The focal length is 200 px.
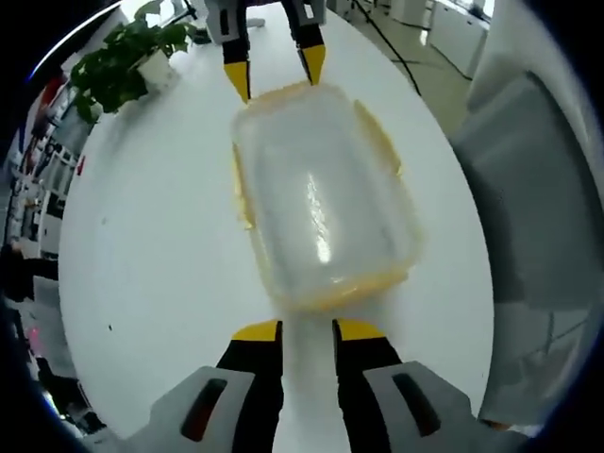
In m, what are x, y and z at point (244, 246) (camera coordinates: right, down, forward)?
(-0.065, 0.021, 0.201)

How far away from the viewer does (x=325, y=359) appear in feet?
0.537

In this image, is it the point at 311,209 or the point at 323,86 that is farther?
the point at 323,86

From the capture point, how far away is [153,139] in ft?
0.901

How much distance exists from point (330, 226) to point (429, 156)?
0.506 feet

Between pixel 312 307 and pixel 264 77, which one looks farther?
pixel 264 77

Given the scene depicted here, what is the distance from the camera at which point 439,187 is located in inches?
7.51

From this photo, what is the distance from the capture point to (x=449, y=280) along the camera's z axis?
6.54 inches

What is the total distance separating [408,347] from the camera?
6.14 inches

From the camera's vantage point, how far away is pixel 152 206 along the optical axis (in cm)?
23.3

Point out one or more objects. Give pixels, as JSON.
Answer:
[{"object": "clear container", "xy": [325, 194]}]

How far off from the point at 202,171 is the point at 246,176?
2.79 inches

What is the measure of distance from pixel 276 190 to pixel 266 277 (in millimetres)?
92

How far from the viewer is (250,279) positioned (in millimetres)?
192

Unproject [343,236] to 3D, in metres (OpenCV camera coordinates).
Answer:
(0.036, 0.009, 0.191)

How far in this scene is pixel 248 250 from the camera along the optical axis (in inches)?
7.84

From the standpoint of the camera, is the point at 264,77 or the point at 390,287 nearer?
the point at 390,287

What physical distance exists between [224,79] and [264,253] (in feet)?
1.133
